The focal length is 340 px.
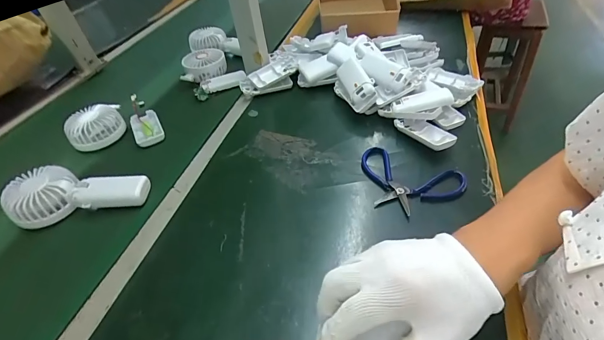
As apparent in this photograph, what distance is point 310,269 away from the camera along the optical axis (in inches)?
14.89

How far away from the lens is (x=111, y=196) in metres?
0.46

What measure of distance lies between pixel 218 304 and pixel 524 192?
330 mm

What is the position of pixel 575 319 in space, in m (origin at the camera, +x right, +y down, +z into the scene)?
(0.171, 0.093, 0.209)

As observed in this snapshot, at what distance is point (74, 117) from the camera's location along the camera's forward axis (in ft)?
1.87

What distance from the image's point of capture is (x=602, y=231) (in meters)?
0.21

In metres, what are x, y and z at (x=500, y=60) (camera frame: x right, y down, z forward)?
(1.172, -0.645, 1.957)

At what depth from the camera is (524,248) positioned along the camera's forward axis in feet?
0.84

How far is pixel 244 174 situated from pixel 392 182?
20.2cm

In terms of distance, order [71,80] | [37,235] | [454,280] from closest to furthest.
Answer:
[454,280] → [37,235] → [71,80]

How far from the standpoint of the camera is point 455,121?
0.53m

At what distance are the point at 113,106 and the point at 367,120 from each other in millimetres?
443

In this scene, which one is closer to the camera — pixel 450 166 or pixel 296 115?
pixel 450 166

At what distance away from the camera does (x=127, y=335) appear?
342mm

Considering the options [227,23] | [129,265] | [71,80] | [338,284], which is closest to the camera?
[338,284]

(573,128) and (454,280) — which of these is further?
(573,128)

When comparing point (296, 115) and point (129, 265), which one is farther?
point (296, 115)

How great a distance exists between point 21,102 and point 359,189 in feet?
2.55

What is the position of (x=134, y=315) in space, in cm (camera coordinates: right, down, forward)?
(-17.0, 14.7, 35.5)

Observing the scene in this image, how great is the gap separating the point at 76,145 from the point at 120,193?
17.8 centimetres

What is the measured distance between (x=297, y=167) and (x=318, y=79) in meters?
0.22

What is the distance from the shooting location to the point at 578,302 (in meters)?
0.21

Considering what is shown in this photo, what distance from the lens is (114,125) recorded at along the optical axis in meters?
0.58
